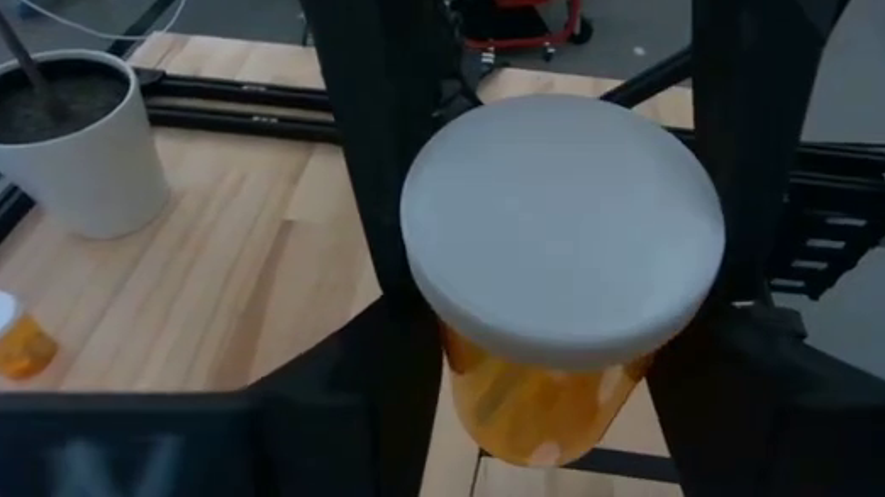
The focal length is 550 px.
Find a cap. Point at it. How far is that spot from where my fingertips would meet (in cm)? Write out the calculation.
Where the fingertips would meet: pixel (546, 294), depth: about 11.0 cm
Cap: pixel (433, 287), depth: about 7.1 cm
Forward = object depth - fingertip depth = 7.1 - 11.0 = -3.9 cm
Right of the fingertips: about -1.8 cm
Down from the fingertips: about -0.8 cm
Distance = sqrt(forward^2 + right^2 + down^2) = sqrt((-3.9)^2 + (-1.8)^2 + (-0.8)^2) = 4.4 cm
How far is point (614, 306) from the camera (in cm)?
6.8
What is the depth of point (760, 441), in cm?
6.4
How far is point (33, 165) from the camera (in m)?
0.43
